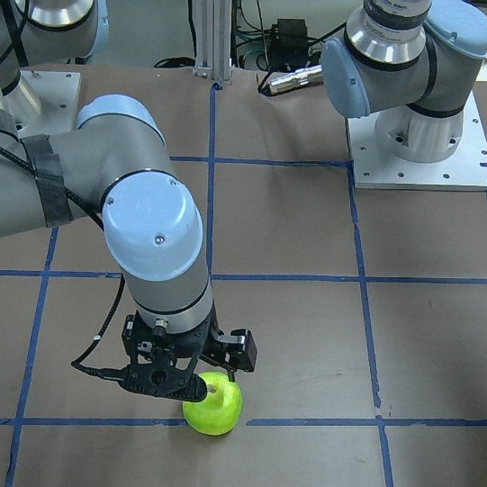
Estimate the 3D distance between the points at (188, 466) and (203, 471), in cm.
2.1
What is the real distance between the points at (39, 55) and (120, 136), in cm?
52.0
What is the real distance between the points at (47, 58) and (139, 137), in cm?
53.1
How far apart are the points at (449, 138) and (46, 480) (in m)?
0.84
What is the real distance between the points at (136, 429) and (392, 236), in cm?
51.7
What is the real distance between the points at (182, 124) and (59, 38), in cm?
26.4
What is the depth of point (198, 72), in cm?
116.9
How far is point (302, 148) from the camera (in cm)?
110.6
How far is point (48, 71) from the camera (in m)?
1.17
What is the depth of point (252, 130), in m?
1.14
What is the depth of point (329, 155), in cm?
111.3
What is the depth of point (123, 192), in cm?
50.0
